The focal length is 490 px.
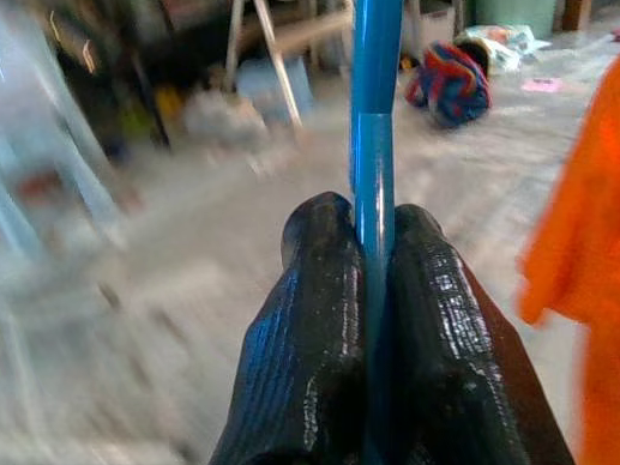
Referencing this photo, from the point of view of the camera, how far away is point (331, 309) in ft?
0.21

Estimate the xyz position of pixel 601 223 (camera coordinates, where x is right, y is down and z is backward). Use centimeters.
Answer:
(26.7, -0.8, -43.5)

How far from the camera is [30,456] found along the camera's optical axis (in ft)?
3.17

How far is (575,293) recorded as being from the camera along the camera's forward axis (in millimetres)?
482

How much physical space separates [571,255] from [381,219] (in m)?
0.45

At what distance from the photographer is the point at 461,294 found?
0.07m

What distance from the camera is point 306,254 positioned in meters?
0.07

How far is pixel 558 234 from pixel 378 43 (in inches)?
17.39

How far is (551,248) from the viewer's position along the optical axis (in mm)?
473

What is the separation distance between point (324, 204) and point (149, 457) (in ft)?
3.21

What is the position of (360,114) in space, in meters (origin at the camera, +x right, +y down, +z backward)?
(0.010, -0.022, -0.091)

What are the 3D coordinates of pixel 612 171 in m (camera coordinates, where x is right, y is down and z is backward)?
(0.262, -0.053, -0.410)

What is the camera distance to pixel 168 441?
37.35 inches

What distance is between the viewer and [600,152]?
1.355 ft

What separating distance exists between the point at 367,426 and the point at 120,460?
1.01 metres

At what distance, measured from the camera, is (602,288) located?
0.47 metres
